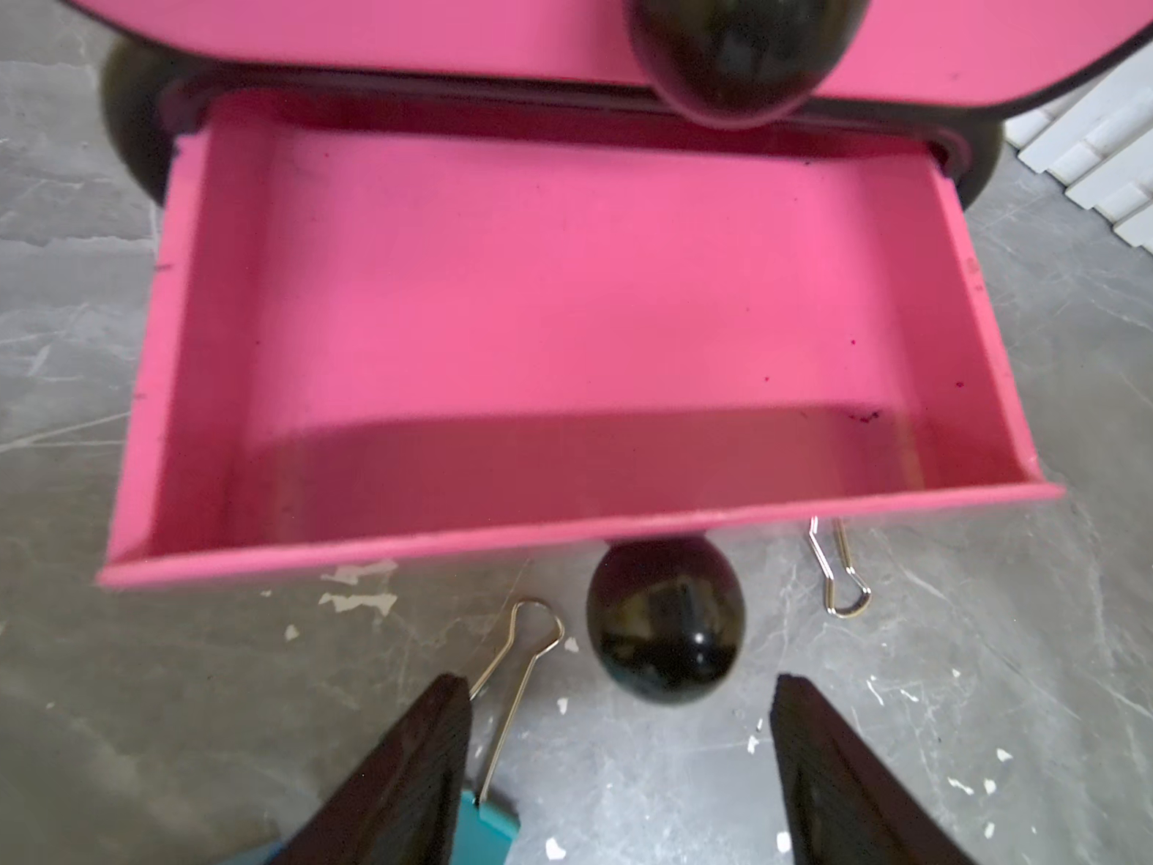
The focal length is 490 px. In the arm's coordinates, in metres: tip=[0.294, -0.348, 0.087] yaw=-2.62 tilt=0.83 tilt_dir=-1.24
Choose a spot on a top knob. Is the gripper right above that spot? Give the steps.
Top knob: pixel (735, 54)
Spot straight below the gripper: (613, 703)
Error right in the image ≈ 0.000 m
Error up in the image ≈ 0.070 m
Image right, in the arm's axes = (cos(yaw), sin(yaw)) = (cos(-2.62), sin(-2.62)) = (-0.867, -0.498)
Image up, in the arm's axes = (-sin(yaw), cos(yaw)) = (0.498, -0.867)
Move = error right × image right + error up × image up = 0.000 × (-0.867, -0.498) + 0.070 × (0.498, -0.867) = (0.035, -0.061) m
Goal = tip + move = (0.294, -0.348) + (0.035, -0.061) = (0.329, -0.409) m
Distance to move = √(0.035² + (-0.061)²) = 0.070 m
Lined up (within 0.02 m)? 0.070 ≥ 0.02, so no
